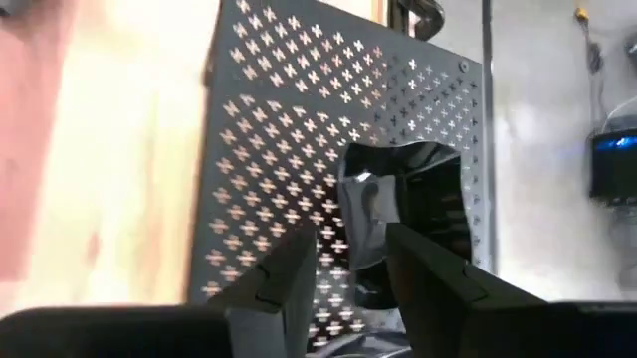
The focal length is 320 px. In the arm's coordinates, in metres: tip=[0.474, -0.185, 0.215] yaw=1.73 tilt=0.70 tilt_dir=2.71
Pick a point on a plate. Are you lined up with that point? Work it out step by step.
Plate: pixel (408, 194)
Where the gripper would land, going straight down: (281, 238)
Offset right in the image: about 0.085 m
Offset up in the image: about 0.030 m
Image right, in the arm's axes = (cos(yaw), sin(yaw)) = (cos(1.73), sin(1.73)) = (-0.159, 0.987)
Image up, in the arm's axes = (-sin(yaw), cos(yaw)) = (-0.987, -0.159)
Move = offset right * image right + offset up * image up = 0.085 * (-0.159, 0.987) + 0.030 * (-0.987, -0.159) = (-0.043, 0.079) m
New position = tip + move = (0.474, -0.185) + (-0.043, 0.079) = (0.431, -0.106) m
Length of the move = sqrt((-0.043)^2 + 0.079^2) = 0.090 m
Lined up (within 0.02 m)? 0.090 >= 0.02, so no
